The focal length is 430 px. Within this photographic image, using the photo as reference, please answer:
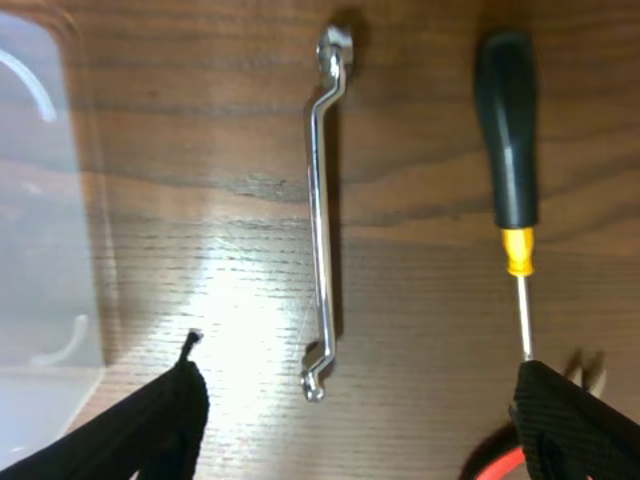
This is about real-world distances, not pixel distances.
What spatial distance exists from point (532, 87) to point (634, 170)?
2.57 inches

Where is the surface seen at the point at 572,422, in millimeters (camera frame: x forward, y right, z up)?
(67, 41, -30)

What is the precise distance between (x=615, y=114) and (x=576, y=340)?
0.354 feet

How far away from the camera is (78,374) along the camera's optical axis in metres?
0.229

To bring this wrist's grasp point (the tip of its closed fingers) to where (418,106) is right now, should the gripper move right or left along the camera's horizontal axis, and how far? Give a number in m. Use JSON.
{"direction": "right", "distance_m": 0.032}

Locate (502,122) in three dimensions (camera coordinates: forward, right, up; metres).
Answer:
(0.156, 0.068, 0.044)

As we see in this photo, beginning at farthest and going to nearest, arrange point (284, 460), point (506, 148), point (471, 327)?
point (284, 460), point (471, 327), point (506, 148)

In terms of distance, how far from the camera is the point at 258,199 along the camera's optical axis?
0.192 m

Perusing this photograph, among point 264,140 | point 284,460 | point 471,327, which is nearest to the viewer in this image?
point 264,140

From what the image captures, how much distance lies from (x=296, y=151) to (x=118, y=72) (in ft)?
0.253

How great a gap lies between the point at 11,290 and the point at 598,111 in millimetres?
275

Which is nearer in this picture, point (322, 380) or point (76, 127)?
point (76, 127)

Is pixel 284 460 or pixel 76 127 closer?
pixel 76 127

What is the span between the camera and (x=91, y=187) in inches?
7.71

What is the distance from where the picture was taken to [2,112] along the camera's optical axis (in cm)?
18.8

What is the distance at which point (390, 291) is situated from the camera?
202 millimetres

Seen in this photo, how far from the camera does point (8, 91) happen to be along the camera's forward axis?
0.607ft

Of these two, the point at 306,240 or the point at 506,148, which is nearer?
the point at 506,148

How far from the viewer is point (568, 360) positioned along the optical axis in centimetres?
20.6

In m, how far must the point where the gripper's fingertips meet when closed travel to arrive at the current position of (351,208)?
0.107

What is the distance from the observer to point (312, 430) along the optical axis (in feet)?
0.761

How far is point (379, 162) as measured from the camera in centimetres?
18.2

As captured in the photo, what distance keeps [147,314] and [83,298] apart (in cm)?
3.0

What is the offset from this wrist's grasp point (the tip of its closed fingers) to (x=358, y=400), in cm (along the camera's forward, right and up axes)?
(12.9, 1.2, -4.9)

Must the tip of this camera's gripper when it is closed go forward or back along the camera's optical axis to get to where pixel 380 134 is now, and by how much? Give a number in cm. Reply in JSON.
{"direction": "forward", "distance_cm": 8.4}

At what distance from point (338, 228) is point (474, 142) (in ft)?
0.226

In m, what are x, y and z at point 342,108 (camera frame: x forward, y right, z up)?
(0.176, 0.009, 0.054)
